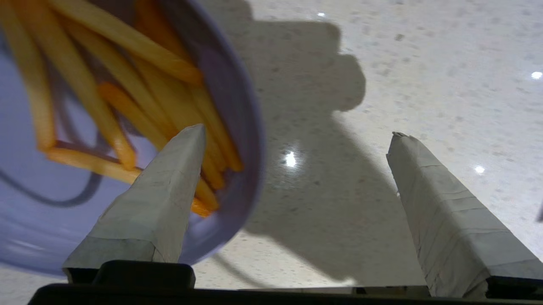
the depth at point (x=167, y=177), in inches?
3.5in

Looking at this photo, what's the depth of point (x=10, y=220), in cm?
16.3cm

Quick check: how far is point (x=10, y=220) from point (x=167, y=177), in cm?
14.8cm

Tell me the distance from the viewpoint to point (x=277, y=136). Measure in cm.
16.6cm

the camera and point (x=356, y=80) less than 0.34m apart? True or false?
True

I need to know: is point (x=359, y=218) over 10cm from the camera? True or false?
True

